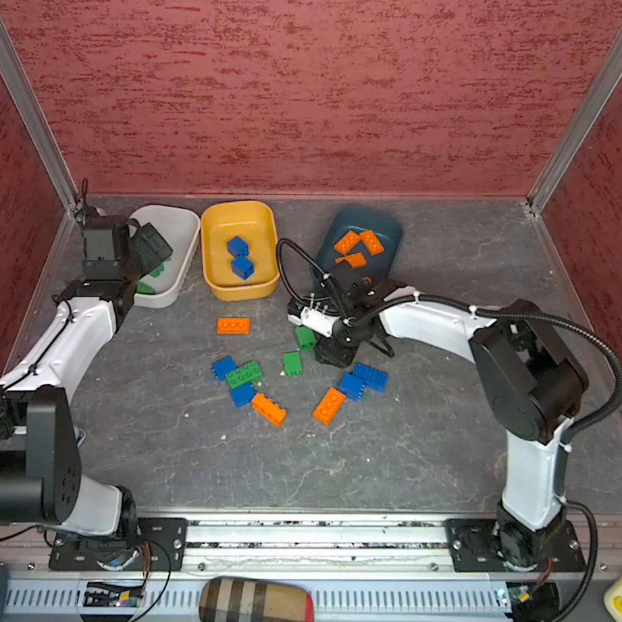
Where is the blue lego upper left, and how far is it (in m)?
(238, 246), 1.117 m
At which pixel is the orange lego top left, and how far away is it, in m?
(224, 325), 0.996 m
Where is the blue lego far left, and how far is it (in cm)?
(225, 365), 94.7 cm
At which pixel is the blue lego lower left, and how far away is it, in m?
(242, 395), 0.908 m
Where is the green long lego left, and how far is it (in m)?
(249, 373), 0.922 m
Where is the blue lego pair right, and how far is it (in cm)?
(352, 385), 90.9 cm
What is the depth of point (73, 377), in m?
0.522
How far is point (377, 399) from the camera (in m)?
0.908
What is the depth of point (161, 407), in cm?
89.7
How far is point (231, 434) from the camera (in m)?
0.865
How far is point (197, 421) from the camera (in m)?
0.881
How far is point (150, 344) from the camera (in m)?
0.979
